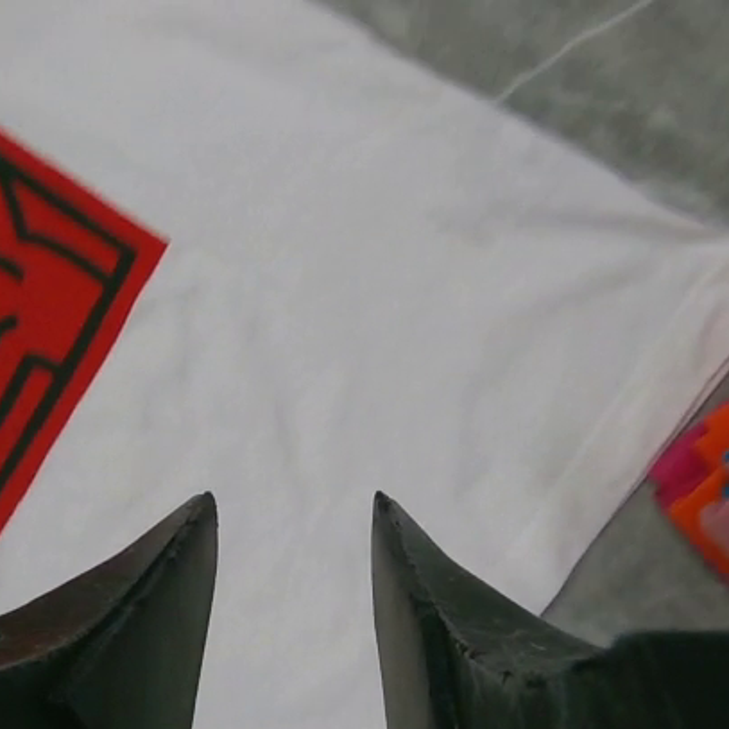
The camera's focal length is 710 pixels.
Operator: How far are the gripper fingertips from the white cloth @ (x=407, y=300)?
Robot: 0.162 meters
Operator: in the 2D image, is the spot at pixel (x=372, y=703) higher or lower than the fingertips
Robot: lower
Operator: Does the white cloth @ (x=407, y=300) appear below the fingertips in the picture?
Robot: no
